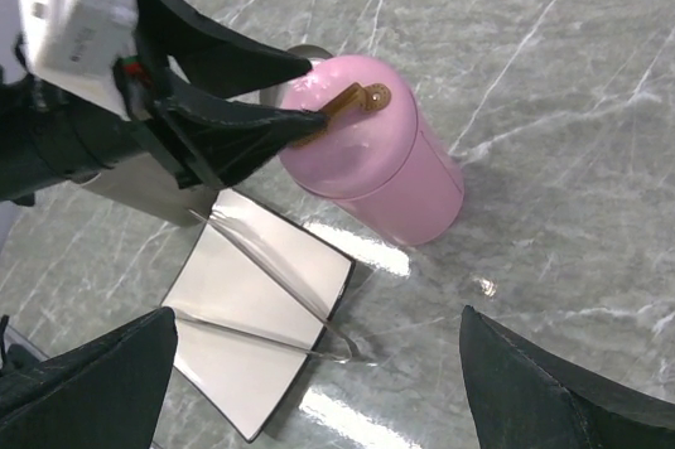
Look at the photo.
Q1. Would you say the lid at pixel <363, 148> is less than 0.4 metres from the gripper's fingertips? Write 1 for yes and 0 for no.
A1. 1

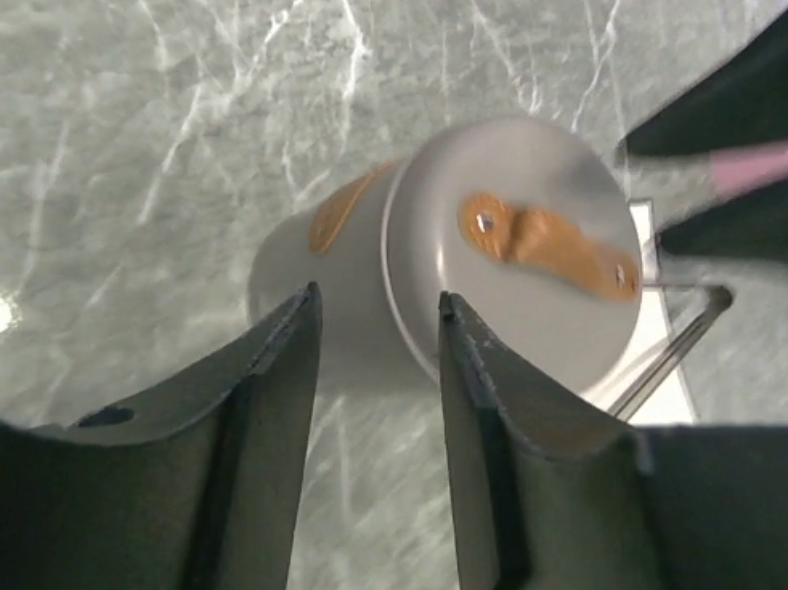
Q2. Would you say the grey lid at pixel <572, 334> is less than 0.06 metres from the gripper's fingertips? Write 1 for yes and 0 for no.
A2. 0

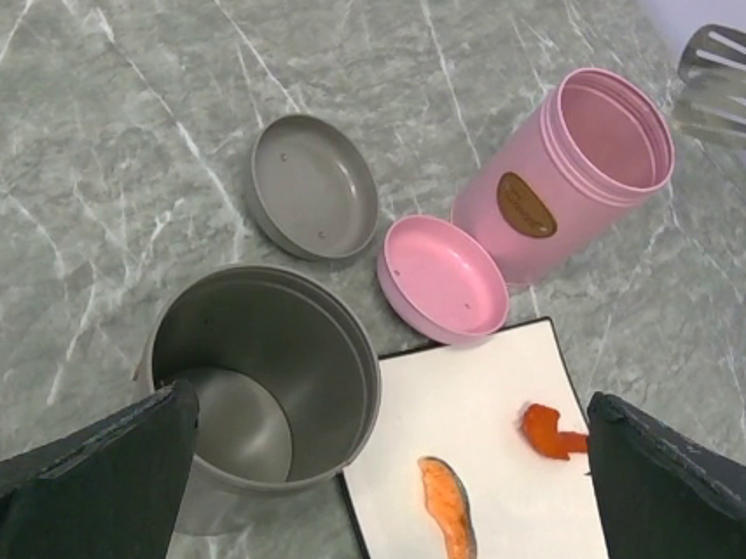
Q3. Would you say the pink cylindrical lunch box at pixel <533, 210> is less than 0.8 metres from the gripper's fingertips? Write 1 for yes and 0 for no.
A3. 1

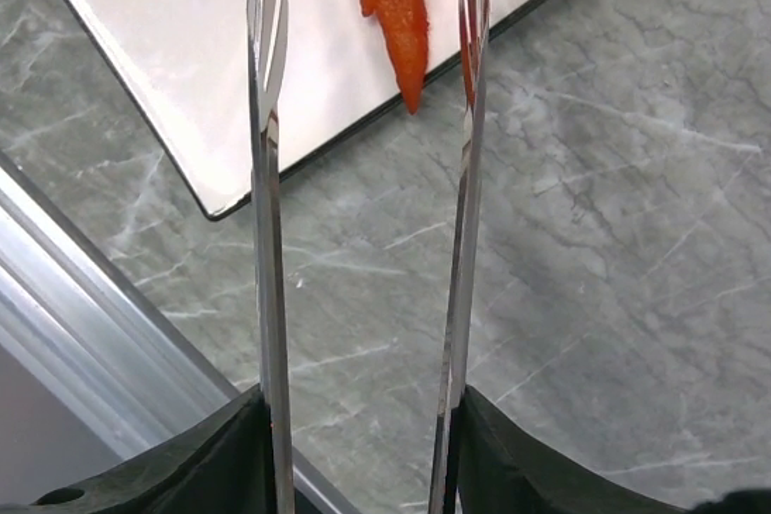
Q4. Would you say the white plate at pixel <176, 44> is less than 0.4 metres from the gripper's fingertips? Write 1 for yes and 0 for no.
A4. 1

